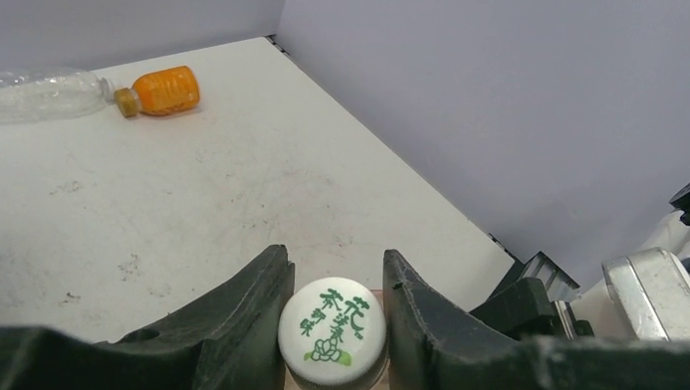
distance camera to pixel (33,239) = 50 cm
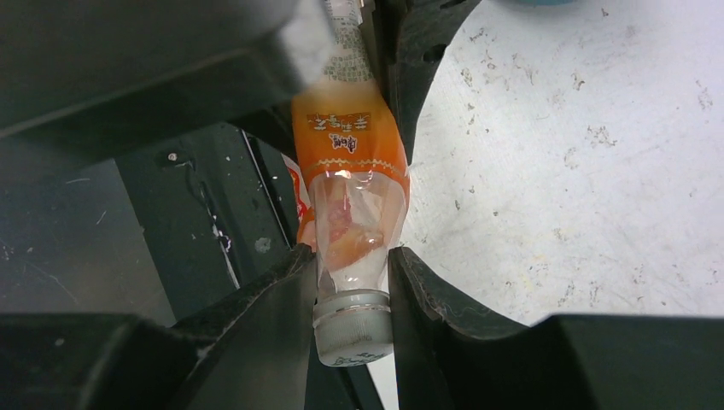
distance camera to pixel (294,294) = 10 cm
